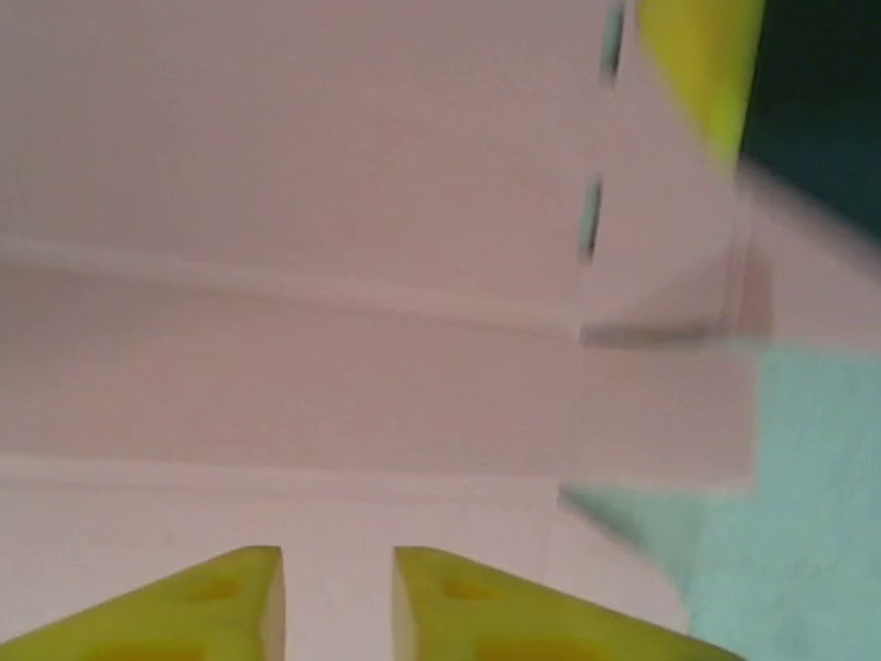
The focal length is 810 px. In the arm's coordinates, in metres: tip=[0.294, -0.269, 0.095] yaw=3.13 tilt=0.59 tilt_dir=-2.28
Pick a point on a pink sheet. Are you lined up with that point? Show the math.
Pink sheet: at (282, 161)
Spot straight below the gripper: (181, 452)
Offset right in the picture: about 0.022 m
Offset up in the picture: about 0.061 m
Picture right, in the arm's axes = (cos(yaw), sin(yaw)) = (cos(3.13), sin(3.13)) = (-1.000, 0.012)
Picture up, in the arm's axes = (-sin(yaw), cos(yaw)) = (-0.012, -1.000)
Move = offset right * picture right + offset up * picture up = 0.022 * (-1.000, 0.012) + 0.061 * (-0.012, -1.000) = (-0.023, -0.061) m
Goal = tip + move = (0.294, -0.269) + (-0.023, -0.061) = (0.271, -0.330) m
Distance to move = sqrt((-0.023)^2 + (-0.061)^2) = 0.065 m
Lined up (within 0.02 m)? 0.065 >= 0.02, so no
